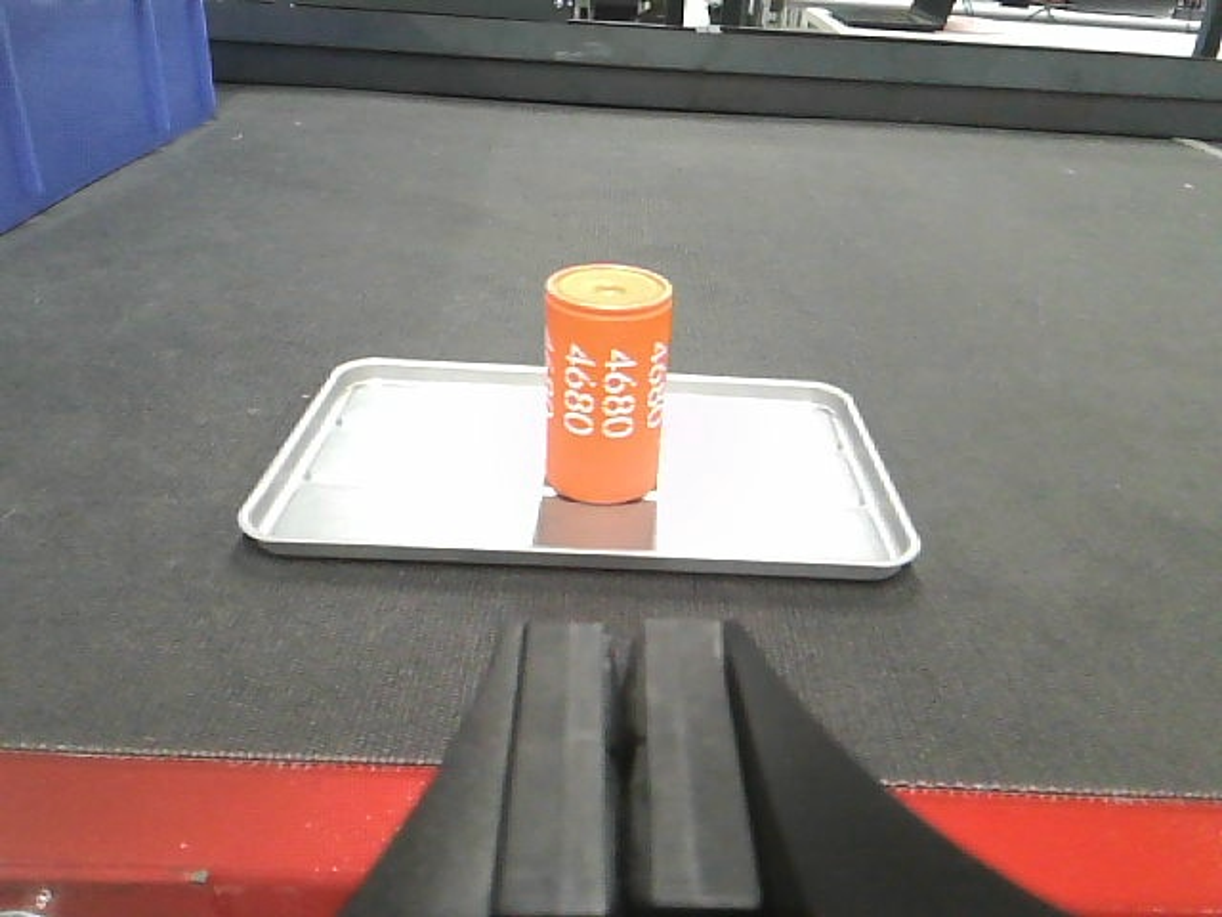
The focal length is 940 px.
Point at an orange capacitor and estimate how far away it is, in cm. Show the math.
Pixel: (608, 310)
Edge pixels: (609, 264), (609, 503)
Size in pixels = 503 - 264 = 239 px
Physical size ≈ 9.0 cm
Depth = focal length · physical size / size in pixels = 940 · 9.0 / 239 = 35.4 cm
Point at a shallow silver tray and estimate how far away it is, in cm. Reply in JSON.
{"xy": [413, 457], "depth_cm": 38.6}
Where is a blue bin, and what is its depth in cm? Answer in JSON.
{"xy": [104, 77], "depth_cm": 67.6}
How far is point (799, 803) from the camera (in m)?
0.078
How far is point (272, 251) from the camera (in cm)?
59.0
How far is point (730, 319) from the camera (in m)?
0.536
